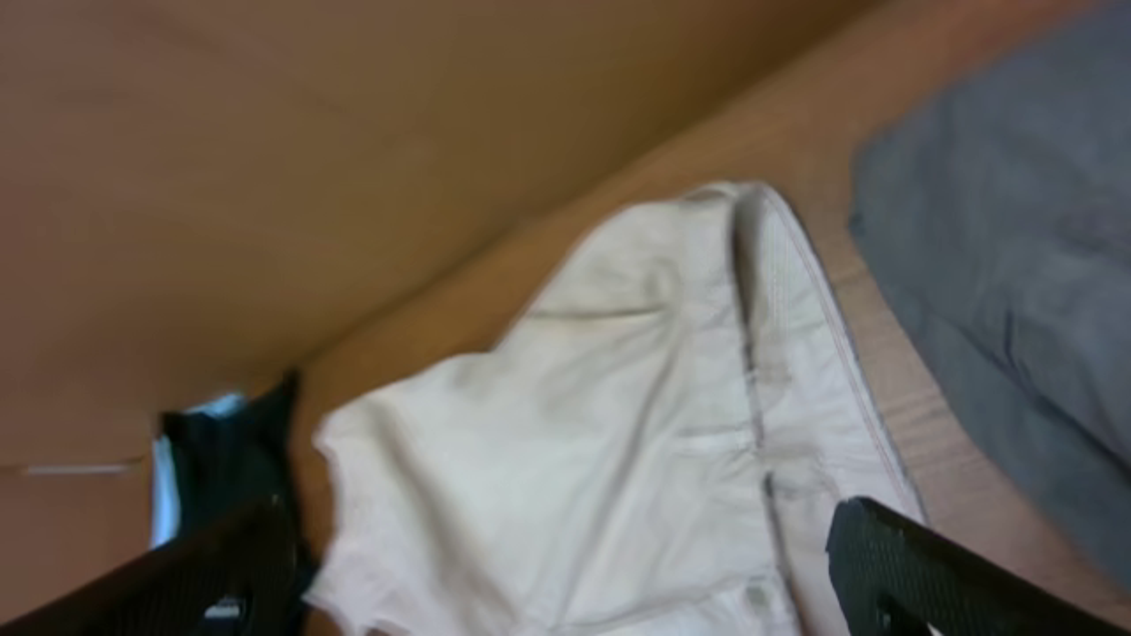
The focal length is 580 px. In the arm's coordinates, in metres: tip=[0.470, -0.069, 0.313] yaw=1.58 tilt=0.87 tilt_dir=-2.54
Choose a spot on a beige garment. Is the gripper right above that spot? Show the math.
Beige garment: at (591, 479)
Spot straight below the gripper: (846, 486)
Gap right in the image ~ -0.185 m
Gap up in the image ~ 0.002 m
Image right, in the arm's axes = (cos(yaw), sin(yaw)) = (cos(1.58), sin(1.58)) = (-0.009, 1.000)
Image up, in the arm's axes = (-sin(yaw), cos(yaw)) = (-1.000, -0.009)
Move = gap right * image right + gap up * image up = -0.185 * (-0.009, 1.000) + 0.002 * (-1.000, -0.009) = (0.000, -0.185) m
Target = tip + move = (0.470, -0.069) + (0.000, -0.185) = (0.470, -0.254) m
Length of the move = sqrt(0.000**2 + (-0.185)**2) = 0.185 m
Lined up (within 0.02 m)? 0.185 >= 0.02, so no
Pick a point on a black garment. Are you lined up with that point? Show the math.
Black garment: at (992, 223)
Spot straight below the gripper: (846, 486)
Gap right in the image ~ 0.087 m
Gap up in the image ~ 0.121 m
Image right, in the arm's axes = (cos(yaw), sin(yaw)) = (cos(1.58), sin(1.58)) = (-0.009, 1.000)
Image up, in the arm's axes = (-sin(yaw), cos(yaw)) = (-1.000, -0.009)
Move = gap right * image right + gap up * image up = 0.087 * (-0.009, 1.000) + 0.121 * (-1.000, -0.009) = (-0.122, 0.086) m
Target = tip + move = (0.470, -0.069) + (-0.122, 0.086) = (0.348, 0.017) m
Length of the move = sqrt((-0.122)**2 + 0.086**2) = 0.149 m
Lined up (within 0.02 m)? 0.149 >= 0.02, so no
